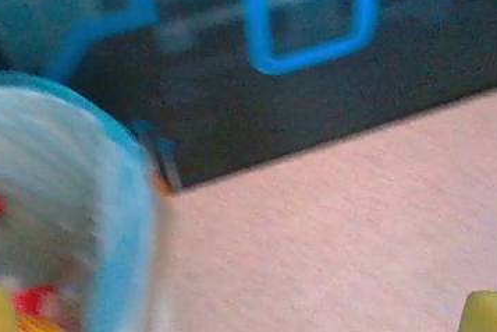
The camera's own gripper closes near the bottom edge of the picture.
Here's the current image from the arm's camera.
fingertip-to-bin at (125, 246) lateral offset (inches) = 2.1 left
